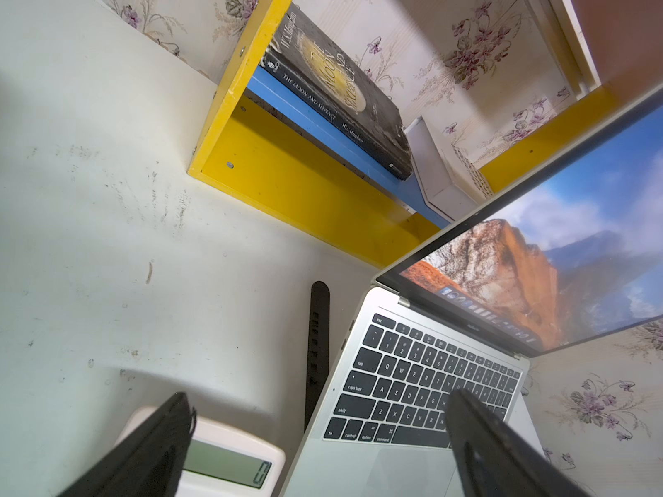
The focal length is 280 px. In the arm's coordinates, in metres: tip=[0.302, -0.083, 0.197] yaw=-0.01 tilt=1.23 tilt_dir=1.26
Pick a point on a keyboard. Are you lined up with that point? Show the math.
Keyboard: pixel (425, 378)
Spot straight below the gripper: (159, 441)
Error right in the image ≈ 0.184 m
Error up in the image ≈ 0.048 m
Image right, in the arm's axes = (cos(yaw), sin(yaw)) = (cos(-0.01), sin(-0.01)) = (1.000, -0.010)
Image up, in the arm's axes = (-sin(yaw), cos(yaw)) = (0.010, 1.000)
Move = error right × image right + error up × image up = 0.184 × (1.000, -0.010) + 0.048 × (0.010, 1.000) = (0.184, 0.046) m
New position = tip + move = (0.302, -0.083) + (0.184, 0.046) = (0.486, -0.037) m
Length of the move = √(0.184² + 0.046²) = 0.190 m
Lined up (within 0.02 m)? 0.190 ≥ 0.02, so no
